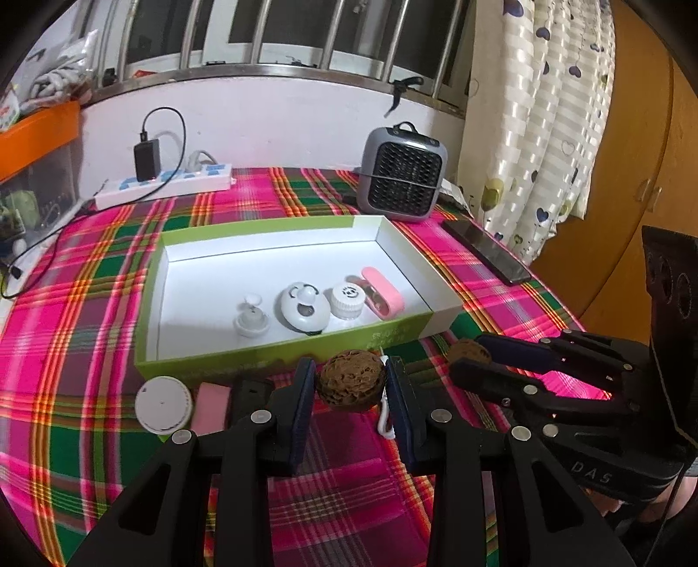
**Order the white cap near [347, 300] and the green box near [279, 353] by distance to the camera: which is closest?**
The green box.

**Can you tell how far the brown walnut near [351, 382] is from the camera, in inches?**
4.2 in.

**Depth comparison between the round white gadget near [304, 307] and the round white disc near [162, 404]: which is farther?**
The round white gadget.

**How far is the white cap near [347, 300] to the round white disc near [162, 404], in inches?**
5.9 in.

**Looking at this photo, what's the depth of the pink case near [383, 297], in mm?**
215 mm.

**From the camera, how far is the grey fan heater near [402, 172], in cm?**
33.3 cm.

